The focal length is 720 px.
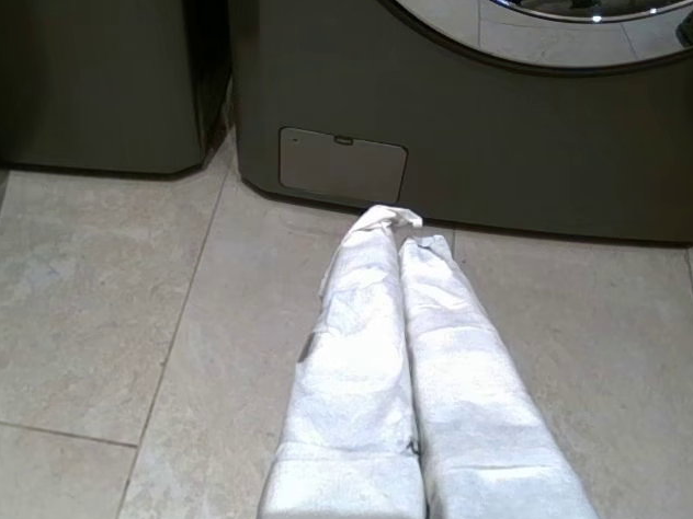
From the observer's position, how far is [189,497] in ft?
2.457

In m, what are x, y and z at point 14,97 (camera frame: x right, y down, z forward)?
(-0.407, -0.198, 0.873)

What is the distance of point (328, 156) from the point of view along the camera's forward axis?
2.975 ft

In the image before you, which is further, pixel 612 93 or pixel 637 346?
pixel 637 346

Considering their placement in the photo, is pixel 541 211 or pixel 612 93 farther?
pixel 541 211

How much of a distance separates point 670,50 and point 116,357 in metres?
0.690

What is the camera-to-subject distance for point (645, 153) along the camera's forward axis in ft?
2.818

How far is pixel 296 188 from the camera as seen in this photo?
3.164 ft

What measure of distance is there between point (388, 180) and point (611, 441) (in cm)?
41.6

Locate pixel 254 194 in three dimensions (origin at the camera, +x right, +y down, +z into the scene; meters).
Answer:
(-0.130, -0.092, 1.009)

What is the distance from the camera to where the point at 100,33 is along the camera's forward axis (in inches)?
31.50

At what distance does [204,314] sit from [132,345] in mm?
94

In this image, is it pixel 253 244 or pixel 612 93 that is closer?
pixel 612 93

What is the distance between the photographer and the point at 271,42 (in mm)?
786

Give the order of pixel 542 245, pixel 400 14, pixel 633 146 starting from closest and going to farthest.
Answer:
pixel 400 14
pixel 633 146
pixel 542 245

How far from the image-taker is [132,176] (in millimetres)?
1003

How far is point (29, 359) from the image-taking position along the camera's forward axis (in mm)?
825

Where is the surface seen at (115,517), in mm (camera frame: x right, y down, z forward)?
(-241, 268, 729)

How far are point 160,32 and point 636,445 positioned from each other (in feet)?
2.373

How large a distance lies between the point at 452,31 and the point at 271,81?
0.710ft

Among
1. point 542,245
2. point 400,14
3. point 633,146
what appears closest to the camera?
point 400,14

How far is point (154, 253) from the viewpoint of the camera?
0.932 m

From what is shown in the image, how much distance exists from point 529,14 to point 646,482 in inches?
20.74
